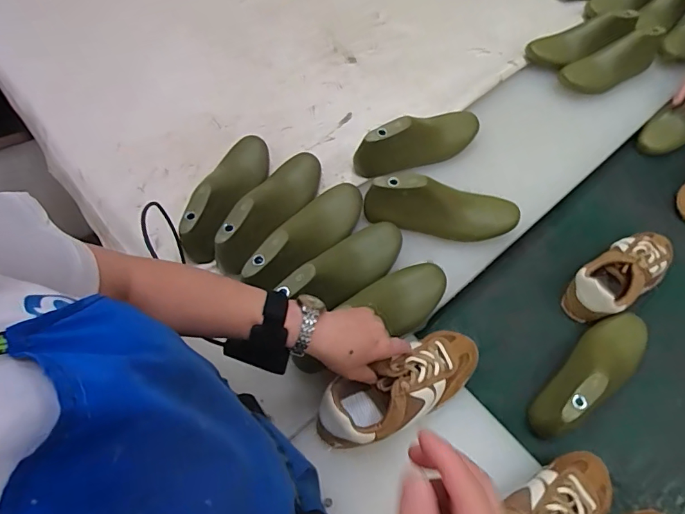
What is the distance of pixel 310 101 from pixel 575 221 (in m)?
0.528

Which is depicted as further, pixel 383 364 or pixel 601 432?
pixel 601 432

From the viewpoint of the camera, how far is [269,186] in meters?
0.654

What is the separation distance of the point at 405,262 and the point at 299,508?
35.6 cm

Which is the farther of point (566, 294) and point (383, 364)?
point (566, 294)

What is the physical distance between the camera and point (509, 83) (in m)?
0.852

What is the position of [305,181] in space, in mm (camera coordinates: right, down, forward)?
(-58, -118, 687)

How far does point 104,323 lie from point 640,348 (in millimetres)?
653

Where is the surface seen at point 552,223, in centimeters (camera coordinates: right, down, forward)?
(36.9, -5.9, 77.5)

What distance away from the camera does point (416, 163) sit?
2.408 feet

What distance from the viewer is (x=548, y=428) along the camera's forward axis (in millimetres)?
558

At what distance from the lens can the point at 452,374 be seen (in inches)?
21.24

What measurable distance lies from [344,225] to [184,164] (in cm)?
29.7

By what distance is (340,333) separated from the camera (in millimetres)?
460

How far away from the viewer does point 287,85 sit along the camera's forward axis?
0.851m

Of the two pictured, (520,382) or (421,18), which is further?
(421,18)

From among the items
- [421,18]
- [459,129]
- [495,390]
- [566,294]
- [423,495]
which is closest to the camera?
[423,495]

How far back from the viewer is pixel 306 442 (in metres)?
0.531

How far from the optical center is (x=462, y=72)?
0.871 metres

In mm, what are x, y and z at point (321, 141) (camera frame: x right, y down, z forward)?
(-37, -203, 775)

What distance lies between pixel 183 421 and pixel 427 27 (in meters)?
0.975

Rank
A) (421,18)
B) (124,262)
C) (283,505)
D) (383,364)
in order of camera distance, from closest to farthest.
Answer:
1. (283,505)
2. (124,262)
3. (383,364)
4. (421,18)

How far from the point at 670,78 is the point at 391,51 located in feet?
1.876
